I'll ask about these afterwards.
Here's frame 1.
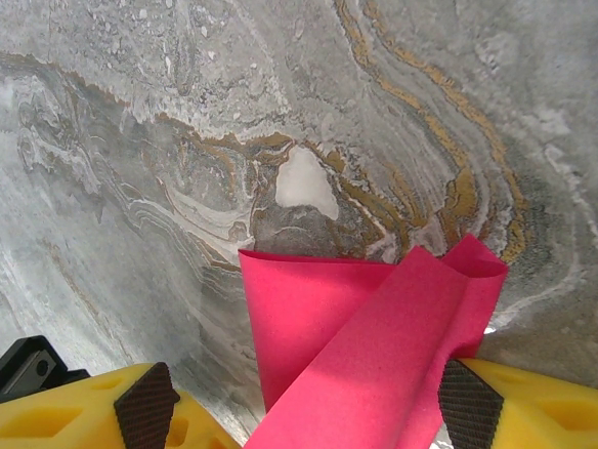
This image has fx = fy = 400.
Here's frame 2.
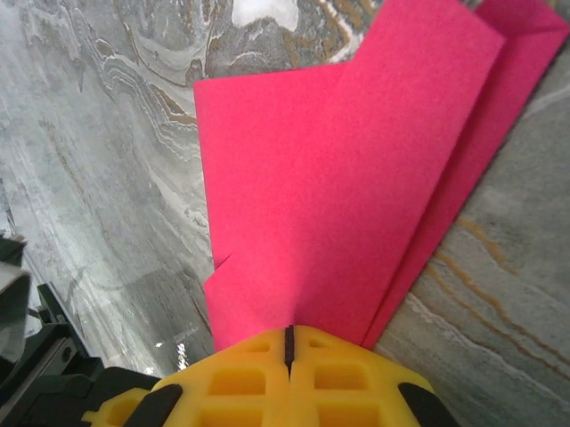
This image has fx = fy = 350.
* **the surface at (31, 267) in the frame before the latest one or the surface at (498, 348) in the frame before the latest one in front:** surface at (498, 348) in the frame before the latest one
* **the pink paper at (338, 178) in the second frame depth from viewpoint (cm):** 6.9
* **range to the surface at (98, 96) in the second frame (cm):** 15.5
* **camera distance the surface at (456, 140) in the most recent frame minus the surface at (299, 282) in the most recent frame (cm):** -3.3
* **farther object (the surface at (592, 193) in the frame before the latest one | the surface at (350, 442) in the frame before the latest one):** surface at (350, 442) in the frame before the latest one
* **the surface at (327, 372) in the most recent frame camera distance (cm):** 7.2
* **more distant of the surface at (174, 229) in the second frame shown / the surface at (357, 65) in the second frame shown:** surface at (174, 229) in the second frame shown
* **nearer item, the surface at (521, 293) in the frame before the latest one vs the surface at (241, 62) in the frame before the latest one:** surface at (521, 293) in the frame before the latest one
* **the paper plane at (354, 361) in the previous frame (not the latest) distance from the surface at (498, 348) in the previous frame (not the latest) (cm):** 3.1
